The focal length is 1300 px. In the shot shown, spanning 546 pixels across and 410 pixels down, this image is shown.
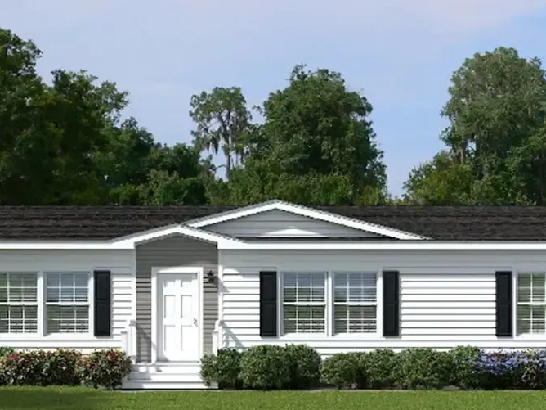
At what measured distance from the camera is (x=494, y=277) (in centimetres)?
2686

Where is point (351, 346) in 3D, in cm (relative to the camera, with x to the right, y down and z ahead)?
(161, 289, 2669)

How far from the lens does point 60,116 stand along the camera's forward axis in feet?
149

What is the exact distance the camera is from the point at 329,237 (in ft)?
89.4

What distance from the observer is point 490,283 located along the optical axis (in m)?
26.9

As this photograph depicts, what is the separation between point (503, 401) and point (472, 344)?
4.56 m

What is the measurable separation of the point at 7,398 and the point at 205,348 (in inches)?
211

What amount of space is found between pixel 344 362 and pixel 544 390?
387 centimetres

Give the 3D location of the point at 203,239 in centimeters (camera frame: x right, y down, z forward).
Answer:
(-141, 70, 2668)

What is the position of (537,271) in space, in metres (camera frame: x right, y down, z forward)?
(5.44, 1.36, 26.89)

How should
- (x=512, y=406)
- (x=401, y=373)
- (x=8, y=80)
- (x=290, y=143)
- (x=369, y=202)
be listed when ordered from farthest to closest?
(x=290, y=143) > (x=369, y=202) > (x=8, y=80) > (x=401, y=373) > (x=512, y=406)

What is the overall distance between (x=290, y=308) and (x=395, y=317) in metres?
2.15

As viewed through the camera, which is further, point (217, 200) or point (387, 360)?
point (217, 200)

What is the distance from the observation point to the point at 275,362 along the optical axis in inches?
993

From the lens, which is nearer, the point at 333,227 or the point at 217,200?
the point at 333,227

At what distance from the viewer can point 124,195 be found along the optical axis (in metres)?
61.2

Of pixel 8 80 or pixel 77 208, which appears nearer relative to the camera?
pixel 77 208

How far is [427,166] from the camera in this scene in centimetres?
6914

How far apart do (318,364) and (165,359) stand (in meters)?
3.37

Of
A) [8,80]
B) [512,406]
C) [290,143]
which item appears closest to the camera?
[512,406]

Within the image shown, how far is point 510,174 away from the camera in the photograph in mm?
66468

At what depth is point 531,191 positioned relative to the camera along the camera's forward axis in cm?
6736

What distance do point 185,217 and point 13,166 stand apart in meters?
13.7
